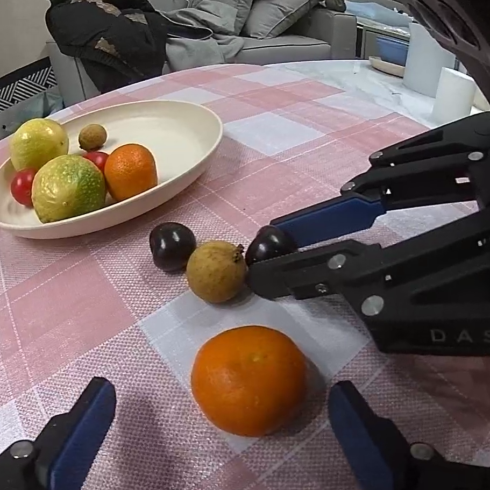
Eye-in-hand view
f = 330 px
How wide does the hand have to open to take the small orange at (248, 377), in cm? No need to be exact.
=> 4 cm
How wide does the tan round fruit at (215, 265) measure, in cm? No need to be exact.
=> 3 cm
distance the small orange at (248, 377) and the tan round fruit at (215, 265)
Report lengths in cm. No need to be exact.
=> 6 cm
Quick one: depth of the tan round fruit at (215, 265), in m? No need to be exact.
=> 0.14 m
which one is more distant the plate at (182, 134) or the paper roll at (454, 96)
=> the paper roll
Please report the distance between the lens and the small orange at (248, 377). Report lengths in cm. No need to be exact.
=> 10 cm
